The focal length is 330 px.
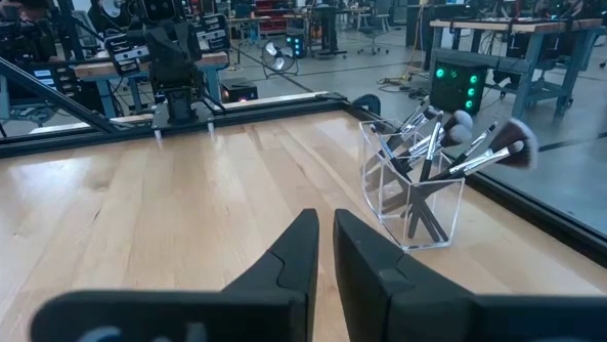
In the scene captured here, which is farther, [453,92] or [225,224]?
[453,92]

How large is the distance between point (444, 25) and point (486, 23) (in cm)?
43.9

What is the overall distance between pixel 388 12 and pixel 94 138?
5574 mm

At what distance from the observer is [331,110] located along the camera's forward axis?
0.773 m

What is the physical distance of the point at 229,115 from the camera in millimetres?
714

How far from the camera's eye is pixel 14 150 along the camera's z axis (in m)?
0.589

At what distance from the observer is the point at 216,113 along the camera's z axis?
2.349 ft

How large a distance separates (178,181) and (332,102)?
16.74 inches

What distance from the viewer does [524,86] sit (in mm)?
2907

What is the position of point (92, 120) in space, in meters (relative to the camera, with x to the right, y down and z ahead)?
(-0.404, -0.097, 0.615)

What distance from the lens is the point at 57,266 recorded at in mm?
319

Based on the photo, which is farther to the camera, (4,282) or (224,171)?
(224,171)

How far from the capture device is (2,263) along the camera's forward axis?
325 mm

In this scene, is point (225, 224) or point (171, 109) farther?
point (171, 109)

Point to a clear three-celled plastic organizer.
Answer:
(441, 213)

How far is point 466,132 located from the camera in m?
0.330

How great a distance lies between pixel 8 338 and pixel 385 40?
5.955m

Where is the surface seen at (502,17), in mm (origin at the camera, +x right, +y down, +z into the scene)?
(1812, -1398, 3030)
